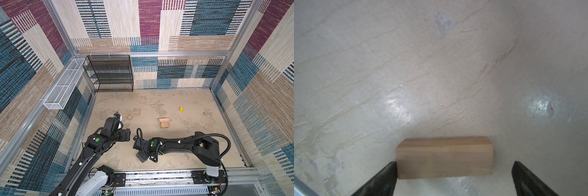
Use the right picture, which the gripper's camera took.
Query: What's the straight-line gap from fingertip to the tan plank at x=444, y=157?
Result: 13 millimeters
